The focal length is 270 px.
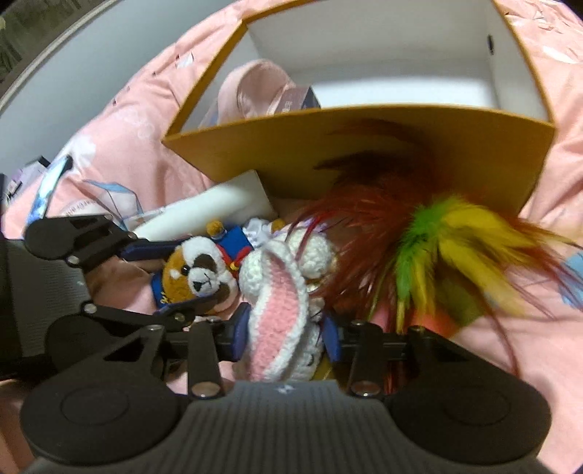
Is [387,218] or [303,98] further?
[303,98]

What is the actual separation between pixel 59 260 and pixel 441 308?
225mm

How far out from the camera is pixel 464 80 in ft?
0.694

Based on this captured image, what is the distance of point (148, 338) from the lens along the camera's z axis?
77 mm

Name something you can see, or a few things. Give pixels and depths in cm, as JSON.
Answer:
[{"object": "box wall", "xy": [364, 153], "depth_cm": 15.8}, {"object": "bunny", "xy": [281, 310], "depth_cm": 11.3}]

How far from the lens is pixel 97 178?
23.9cm

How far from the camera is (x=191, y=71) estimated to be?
30.5 cm

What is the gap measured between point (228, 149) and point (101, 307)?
0.495 ft

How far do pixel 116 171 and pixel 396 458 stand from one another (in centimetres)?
32.0

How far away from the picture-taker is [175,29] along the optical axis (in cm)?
114.3

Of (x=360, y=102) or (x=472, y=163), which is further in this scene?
(x=360, y=102)

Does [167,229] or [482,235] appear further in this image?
[167,229]

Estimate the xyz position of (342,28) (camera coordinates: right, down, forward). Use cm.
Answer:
(6.6, -26.0, 24.7)

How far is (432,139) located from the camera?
123mm

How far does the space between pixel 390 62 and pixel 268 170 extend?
0.225m

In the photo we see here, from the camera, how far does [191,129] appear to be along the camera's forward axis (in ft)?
0.812

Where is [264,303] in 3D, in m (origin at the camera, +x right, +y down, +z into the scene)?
(-0.010, 0.025, 0.116)

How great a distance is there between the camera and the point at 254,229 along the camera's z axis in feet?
0.758
